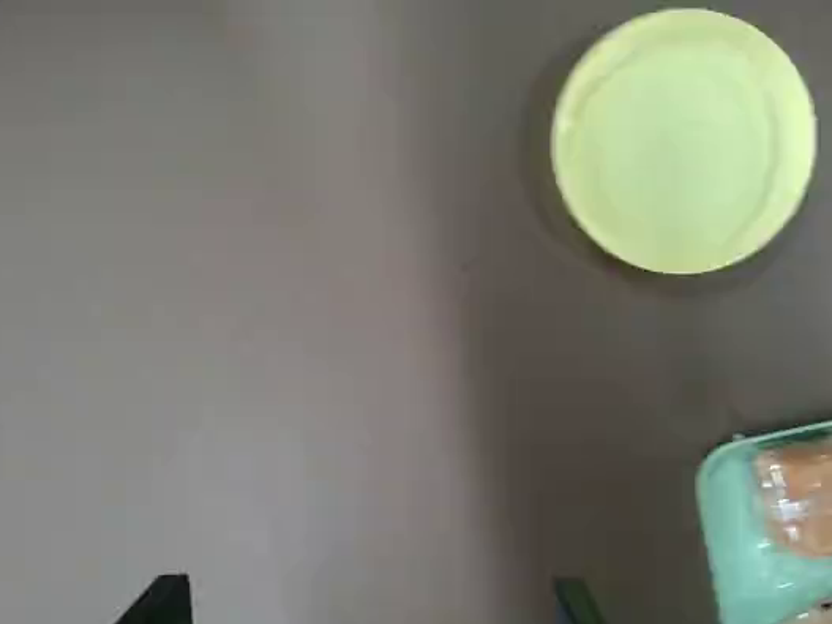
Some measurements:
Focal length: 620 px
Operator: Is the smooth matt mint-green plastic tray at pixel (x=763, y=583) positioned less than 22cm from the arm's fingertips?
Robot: no
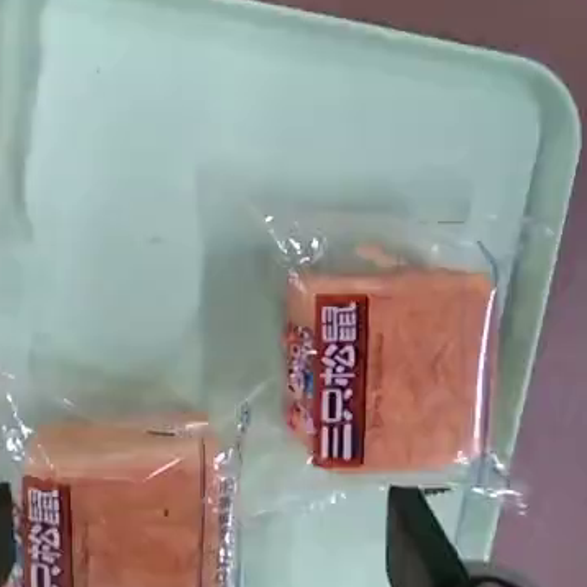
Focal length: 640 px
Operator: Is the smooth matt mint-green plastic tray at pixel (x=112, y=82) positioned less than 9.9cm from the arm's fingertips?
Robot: no
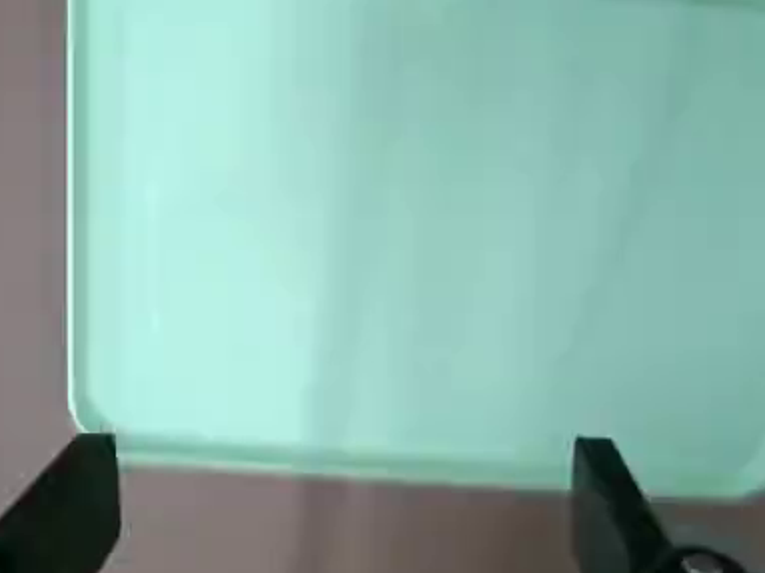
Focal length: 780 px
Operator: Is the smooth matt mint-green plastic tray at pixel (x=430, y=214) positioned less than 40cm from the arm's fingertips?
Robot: yes
